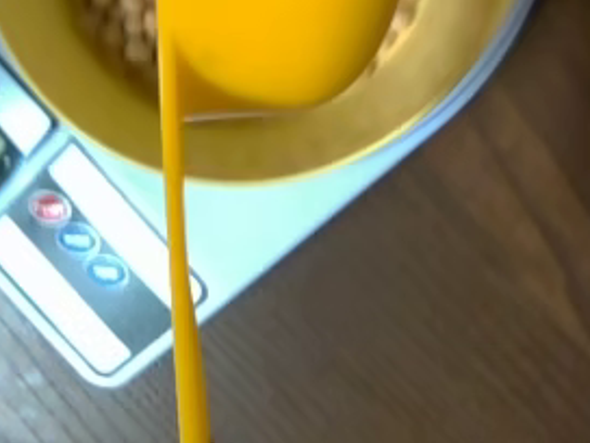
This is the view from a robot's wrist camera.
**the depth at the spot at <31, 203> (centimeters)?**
Looks like 22.7 centimeters.

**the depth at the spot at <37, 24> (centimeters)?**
Looks like 16.5 centimeters.

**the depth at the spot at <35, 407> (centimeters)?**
Looks like 26.1 centimeters.

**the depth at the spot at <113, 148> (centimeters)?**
Looks like 16.0 centimeters.

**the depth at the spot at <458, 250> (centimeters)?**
Looks like 24.4 centimeters.

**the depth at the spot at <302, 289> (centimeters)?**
Looks like 24.9 centimeters.

